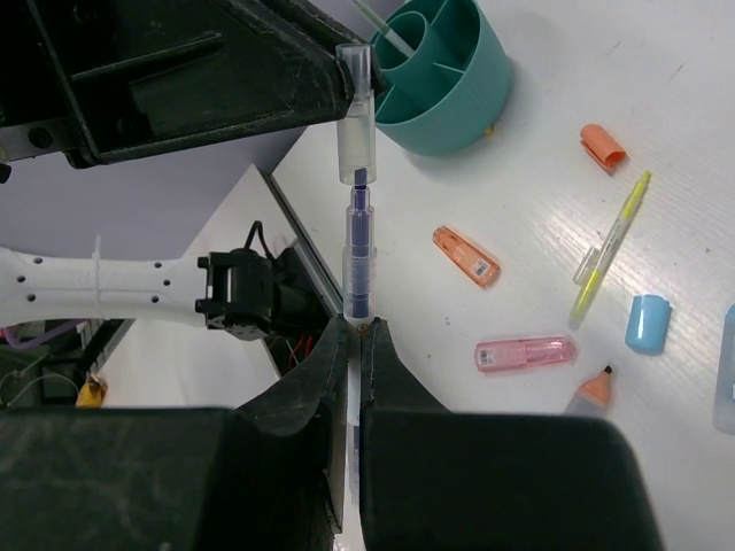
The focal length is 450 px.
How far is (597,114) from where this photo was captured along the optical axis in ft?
1.352

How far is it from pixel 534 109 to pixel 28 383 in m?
2.736

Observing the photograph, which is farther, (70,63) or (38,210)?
(38,210)

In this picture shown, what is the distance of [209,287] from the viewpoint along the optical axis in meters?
0.444

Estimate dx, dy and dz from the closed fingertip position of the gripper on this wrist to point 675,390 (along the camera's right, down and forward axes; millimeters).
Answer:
(223, 67, 176)

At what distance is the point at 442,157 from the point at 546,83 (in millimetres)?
128

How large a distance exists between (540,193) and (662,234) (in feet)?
0.364

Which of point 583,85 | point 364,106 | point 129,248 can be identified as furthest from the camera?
point 129,248

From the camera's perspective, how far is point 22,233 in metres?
0.641

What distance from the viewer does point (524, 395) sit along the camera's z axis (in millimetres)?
389

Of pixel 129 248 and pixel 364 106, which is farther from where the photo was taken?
pixel 129 248

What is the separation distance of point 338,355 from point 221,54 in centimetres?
8.0

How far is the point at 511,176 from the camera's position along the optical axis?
45.0cm

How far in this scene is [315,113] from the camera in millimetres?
107

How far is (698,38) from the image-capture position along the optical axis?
1.233 feet

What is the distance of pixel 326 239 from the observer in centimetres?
59.2

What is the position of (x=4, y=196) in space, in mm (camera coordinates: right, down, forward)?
(-501, -101, 598)

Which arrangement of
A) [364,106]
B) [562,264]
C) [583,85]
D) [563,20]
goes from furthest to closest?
1. [563,20]
2. [583,85]
3. [562,264]
4. [364,106]

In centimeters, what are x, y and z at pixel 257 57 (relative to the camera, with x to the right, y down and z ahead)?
(-2.9, -5.2, 10.8)

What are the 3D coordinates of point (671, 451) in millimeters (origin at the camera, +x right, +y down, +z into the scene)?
(210, 128, 318)

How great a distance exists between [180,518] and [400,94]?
469mm

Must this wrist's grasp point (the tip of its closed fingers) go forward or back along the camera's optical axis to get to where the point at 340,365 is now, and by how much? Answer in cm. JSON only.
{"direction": "back", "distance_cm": 4.7}

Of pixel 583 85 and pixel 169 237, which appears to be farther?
pixel 169 237

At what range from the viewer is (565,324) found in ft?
1.258

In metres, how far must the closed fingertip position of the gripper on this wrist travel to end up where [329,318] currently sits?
0.403

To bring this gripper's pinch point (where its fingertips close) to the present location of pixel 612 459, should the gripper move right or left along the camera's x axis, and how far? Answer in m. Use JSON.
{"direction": "right", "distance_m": 0.022}

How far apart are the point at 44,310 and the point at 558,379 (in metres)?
0.457
